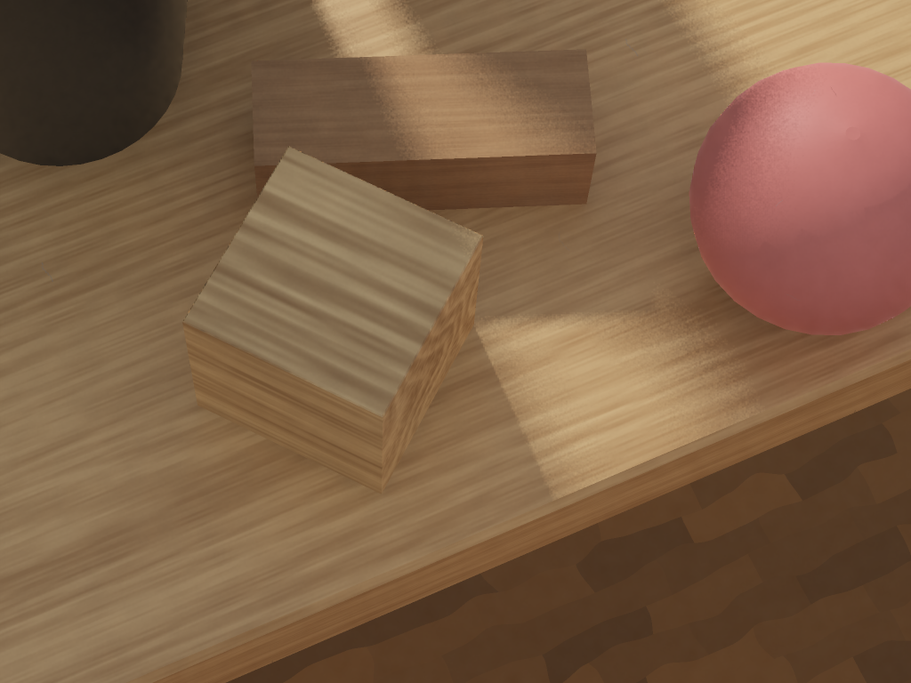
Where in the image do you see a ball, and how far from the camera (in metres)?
(810, 198), 0.519 metres

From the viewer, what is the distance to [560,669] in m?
1.420

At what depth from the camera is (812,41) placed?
0.609 metres

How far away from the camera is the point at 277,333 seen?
0.512 meters

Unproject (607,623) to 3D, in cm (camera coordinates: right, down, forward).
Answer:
(9.7, 18.0, 143.3)

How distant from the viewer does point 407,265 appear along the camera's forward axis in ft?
1.706

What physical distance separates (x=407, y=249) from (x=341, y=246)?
0.051 ft

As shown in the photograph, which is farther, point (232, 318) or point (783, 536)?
point (783, 536)

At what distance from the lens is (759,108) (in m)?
0.533

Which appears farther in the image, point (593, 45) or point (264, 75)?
point (593, 45)

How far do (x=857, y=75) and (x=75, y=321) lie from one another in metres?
0.203

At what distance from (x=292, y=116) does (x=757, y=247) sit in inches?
4.79

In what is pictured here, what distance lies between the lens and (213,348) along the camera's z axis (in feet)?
1.699

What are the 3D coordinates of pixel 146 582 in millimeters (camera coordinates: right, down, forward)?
(-74, 58, 541)

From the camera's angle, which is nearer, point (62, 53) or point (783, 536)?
point (62, 53)

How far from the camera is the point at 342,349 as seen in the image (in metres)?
0.511

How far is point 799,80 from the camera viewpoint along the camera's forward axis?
535 mm
